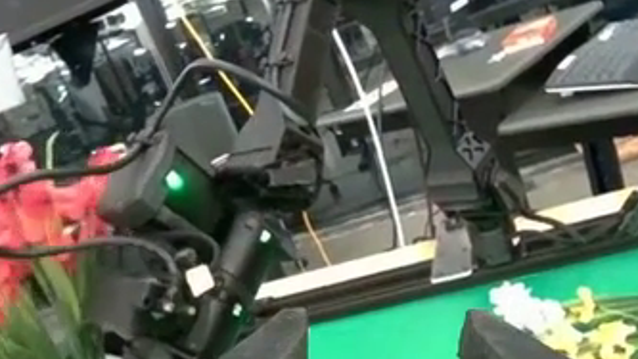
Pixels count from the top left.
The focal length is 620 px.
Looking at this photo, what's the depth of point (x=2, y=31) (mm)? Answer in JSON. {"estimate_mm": 3533}
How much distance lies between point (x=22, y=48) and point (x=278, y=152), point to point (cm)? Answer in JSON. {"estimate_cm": 360.6}
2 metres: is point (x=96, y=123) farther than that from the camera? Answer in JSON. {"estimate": true}
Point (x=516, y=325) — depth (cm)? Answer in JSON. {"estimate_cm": 57.1}
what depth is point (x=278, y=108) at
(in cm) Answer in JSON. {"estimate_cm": 49.4}
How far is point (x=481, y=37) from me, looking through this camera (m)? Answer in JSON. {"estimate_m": 1.511}
